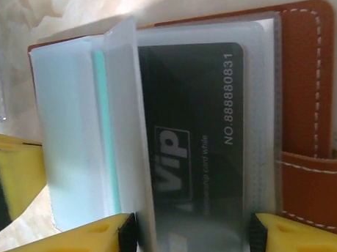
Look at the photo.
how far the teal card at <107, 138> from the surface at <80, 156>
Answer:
0.023 m.
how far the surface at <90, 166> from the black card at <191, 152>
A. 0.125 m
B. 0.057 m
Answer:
B. 0.057 m
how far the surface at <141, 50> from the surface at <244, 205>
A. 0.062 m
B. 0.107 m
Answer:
A. 0.062 m
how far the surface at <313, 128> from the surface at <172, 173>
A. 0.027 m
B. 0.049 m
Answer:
B. 0.049 m
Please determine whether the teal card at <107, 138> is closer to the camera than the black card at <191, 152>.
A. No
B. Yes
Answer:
A. No
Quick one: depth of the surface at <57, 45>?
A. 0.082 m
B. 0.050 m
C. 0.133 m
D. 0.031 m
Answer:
C. 0.133 m
